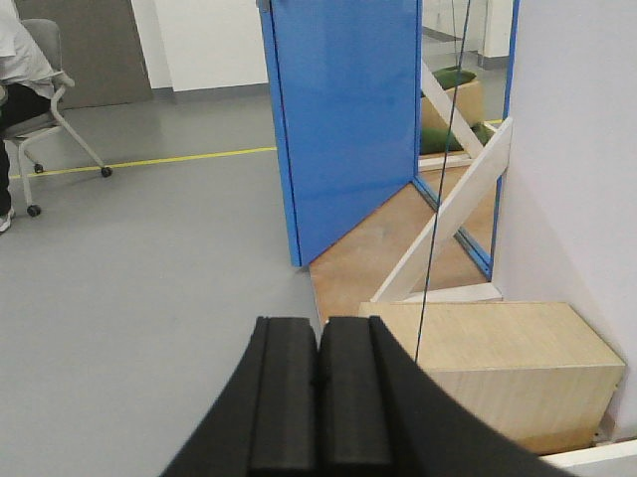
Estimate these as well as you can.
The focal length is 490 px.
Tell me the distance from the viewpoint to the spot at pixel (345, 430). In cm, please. 8.5 cm
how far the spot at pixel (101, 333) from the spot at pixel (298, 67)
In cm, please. 105.0 cm
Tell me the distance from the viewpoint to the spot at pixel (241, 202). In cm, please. 243.5 cm
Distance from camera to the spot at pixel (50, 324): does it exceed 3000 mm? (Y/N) N
